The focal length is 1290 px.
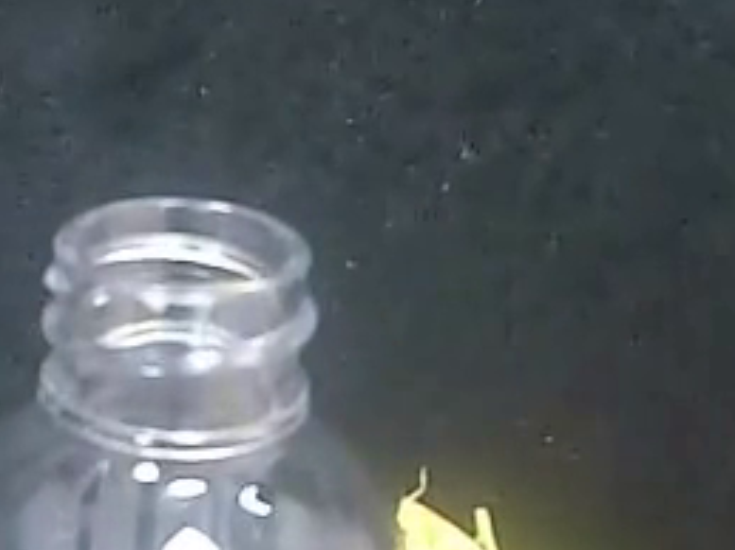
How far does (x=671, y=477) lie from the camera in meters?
0.213

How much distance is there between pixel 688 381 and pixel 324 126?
0.232 feet

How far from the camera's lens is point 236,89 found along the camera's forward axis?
19.9 centimetres

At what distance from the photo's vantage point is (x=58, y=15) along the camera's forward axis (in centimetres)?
19.2

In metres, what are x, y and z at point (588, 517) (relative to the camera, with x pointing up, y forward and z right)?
(-0.038, 0.207, 0.034)

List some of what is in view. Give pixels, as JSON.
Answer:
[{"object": "uncapped bottle", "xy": [174, 347]}]

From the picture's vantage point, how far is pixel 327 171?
7.94 inches

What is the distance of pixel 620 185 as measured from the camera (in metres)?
0.218

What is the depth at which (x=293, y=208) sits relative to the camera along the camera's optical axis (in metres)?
0.199

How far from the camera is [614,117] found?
0.220 meters

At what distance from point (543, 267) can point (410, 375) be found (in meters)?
0.028

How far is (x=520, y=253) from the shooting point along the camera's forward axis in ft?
0.688

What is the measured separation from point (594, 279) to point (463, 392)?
0.028 m

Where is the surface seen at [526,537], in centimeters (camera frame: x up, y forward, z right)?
(-4.0, 20.3, 2.4)
